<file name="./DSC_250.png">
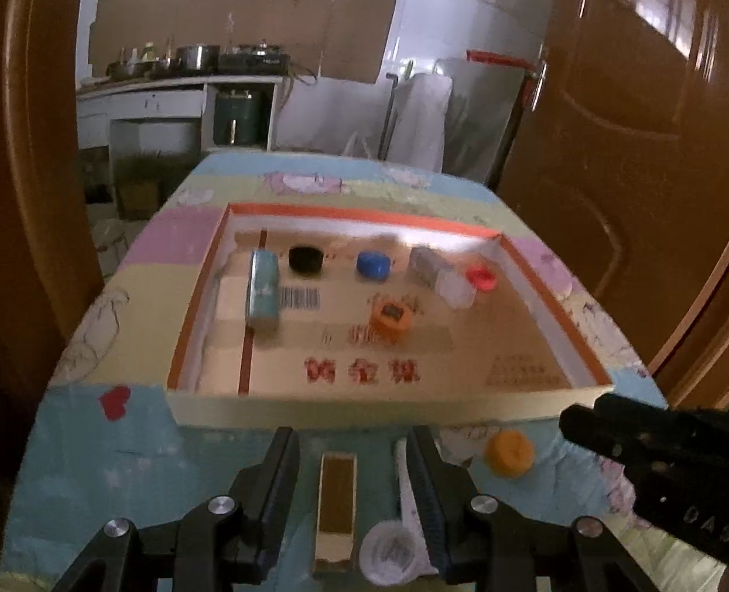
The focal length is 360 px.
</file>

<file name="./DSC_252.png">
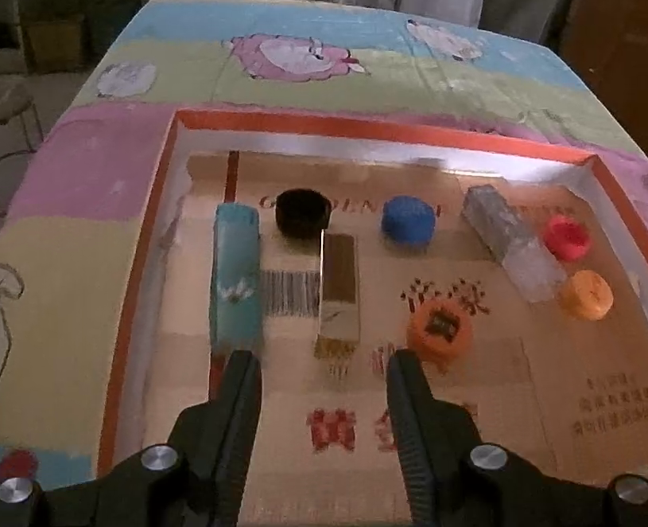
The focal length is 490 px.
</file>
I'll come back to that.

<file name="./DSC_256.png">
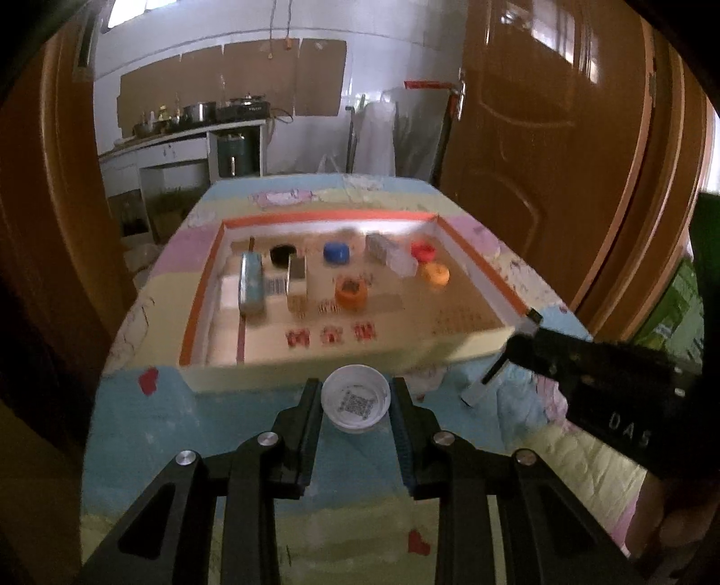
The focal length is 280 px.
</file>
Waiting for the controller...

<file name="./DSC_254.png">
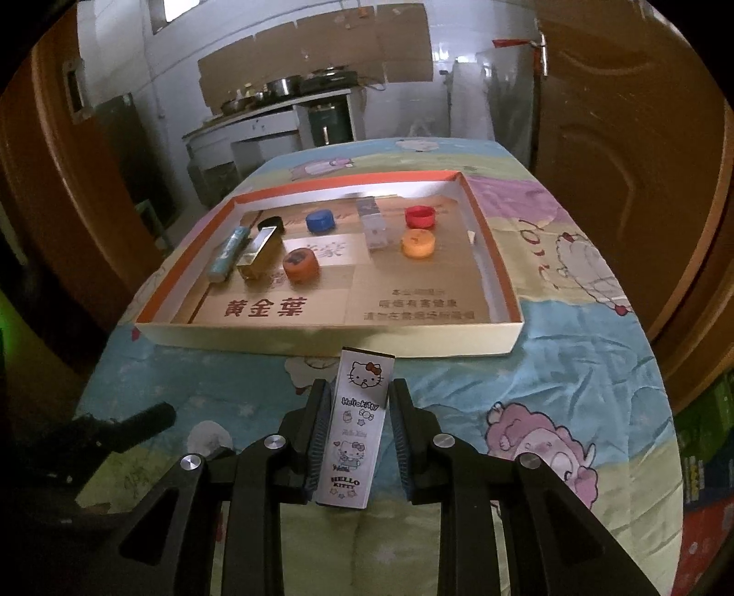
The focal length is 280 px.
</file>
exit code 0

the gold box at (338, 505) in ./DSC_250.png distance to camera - 6 in
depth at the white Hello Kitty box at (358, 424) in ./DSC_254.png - 5 in
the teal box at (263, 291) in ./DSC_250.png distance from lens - 10 in
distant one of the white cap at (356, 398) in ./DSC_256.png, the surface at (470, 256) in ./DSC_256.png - The surface at (470, 256) in ./DSC_256.png
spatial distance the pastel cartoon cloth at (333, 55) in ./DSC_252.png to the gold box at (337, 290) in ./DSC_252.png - 12 in
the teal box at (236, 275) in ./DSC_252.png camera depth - 9 in
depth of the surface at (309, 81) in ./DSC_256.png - 57 in
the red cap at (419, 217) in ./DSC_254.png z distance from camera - 10 in
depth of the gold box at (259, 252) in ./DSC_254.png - 10 in
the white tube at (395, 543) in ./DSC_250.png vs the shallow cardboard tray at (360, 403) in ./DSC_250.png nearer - The white tube
